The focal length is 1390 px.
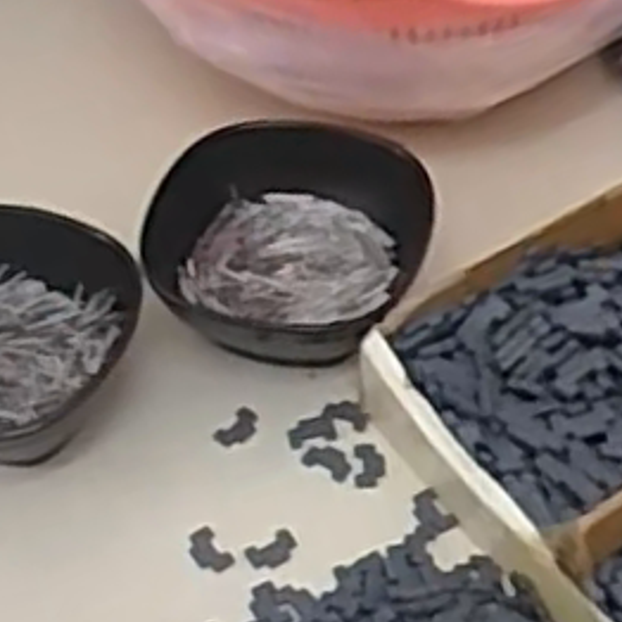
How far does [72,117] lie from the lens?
0.70 meters

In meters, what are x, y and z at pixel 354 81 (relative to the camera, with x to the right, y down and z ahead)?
(0.017, -0.091, 0.571)

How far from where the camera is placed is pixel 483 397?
50.1 centimetres

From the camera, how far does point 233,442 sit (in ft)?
1.73

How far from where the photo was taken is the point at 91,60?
713 millimetres

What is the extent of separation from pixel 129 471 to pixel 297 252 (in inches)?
4.55

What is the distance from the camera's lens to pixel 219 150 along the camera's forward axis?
0.57m

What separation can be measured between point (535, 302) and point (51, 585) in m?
0.21

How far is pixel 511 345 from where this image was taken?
0.51 metres

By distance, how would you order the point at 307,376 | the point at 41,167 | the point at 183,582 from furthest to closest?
the point at 41,167 → the point at 307,376 → the point at 183,582

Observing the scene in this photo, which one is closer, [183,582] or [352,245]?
[183,582]

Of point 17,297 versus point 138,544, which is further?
point 17,297

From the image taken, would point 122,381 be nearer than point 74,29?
Yes

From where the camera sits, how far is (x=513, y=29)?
536 millimetres

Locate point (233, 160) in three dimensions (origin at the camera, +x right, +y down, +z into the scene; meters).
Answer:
(-0.032, -0.061, 0.574)

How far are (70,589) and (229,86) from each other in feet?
0.97

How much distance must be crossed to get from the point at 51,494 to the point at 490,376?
16.9cm

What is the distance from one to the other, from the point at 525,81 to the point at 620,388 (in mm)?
136

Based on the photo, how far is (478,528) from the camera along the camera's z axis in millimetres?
493

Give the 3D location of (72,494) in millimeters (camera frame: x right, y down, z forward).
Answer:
(-90, 69, 515)

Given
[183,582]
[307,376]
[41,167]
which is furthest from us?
[41,167]

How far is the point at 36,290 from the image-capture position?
55.5cm

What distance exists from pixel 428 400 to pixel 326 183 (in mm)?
122
